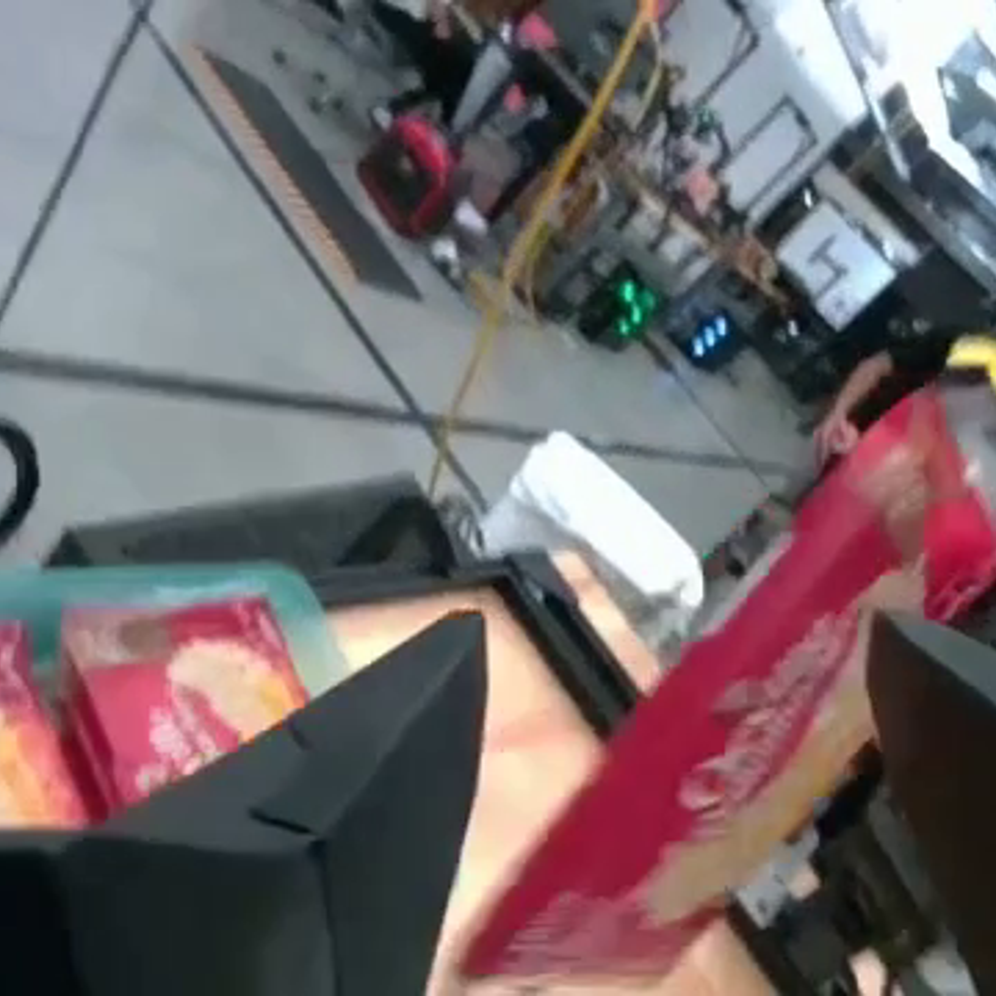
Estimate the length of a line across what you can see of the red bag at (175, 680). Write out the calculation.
Physical size ~ 10.1 cm
Opposite edges: (71, 719), (284, 640)
Size in pixels = sqrt((284 - 71)**2 + (719 - 640)**2) = 227 px
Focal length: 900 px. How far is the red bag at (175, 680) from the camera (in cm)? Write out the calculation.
Distance from the camera = focal length * physical size / size in pixels = 900 * 10.1 / 227 = 40.0 cm
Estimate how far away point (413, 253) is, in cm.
388.5
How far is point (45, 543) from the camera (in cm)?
148.5
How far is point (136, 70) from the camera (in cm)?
307.5
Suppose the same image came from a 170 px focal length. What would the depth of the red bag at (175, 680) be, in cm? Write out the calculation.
Distance from the camera = focal length * physical size / size in pixels = 170 * 10.1 / 227 = 7.6 cm
